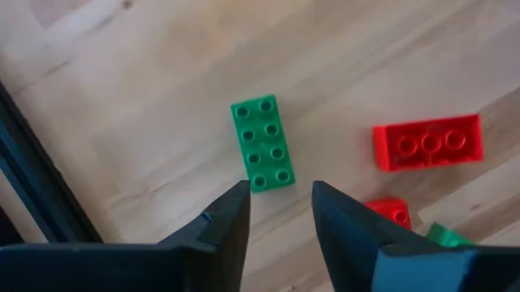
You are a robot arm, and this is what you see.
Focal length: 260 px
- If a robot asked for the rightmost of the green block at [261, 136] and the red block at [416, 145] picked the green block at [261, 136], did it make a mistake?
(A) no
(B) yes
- (B) yes
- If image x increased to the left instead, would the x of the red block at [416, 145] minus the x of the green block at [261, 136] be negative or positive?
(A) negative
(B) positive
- (A) negative
